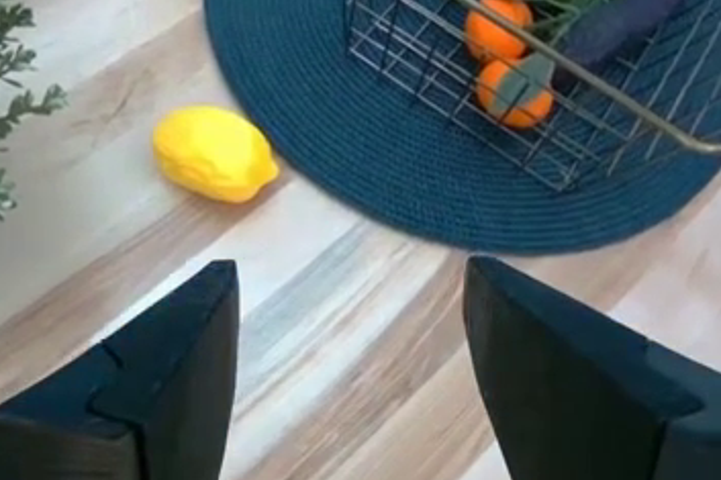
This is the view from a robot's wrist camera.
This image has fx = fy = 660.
I'm curious how long the yellow lemon is.
[A] 13.8 centimetres
[B] 9.7 centimetres
[C] 6.9 centimetres
=> [C] 6.9 centimetres
Depth reading at the yellow lemon?
[A] 34.8 centimetres
[B] 71.6 centimetres
[C] 16.9 centimetres
[D] 8.2 centimetres
=> [A] 34.8 centimetres
Give your best guess for how wide the yellow lemon is.
[A] 4.7 centimetres
[B] 8.2 centimetres
=> [A] 4.7 centimetres
